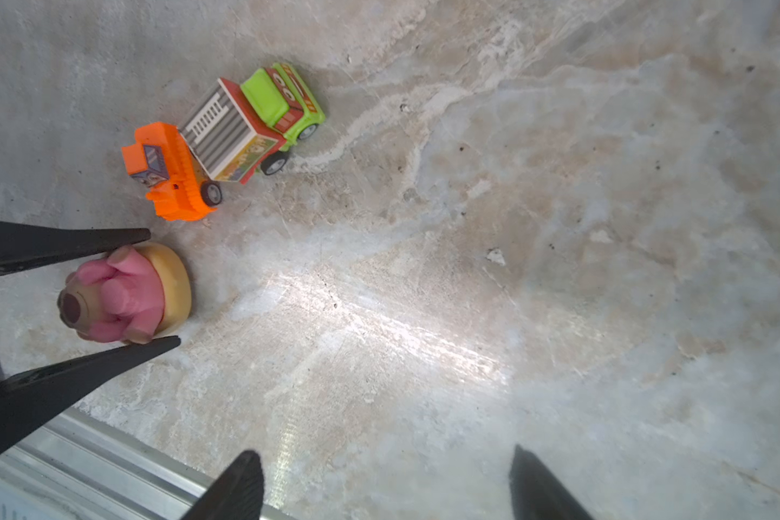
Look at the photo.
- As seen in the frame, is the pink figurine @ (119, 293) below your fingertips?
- nope
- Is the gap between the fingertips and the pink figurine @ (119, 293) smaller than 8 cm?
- nope
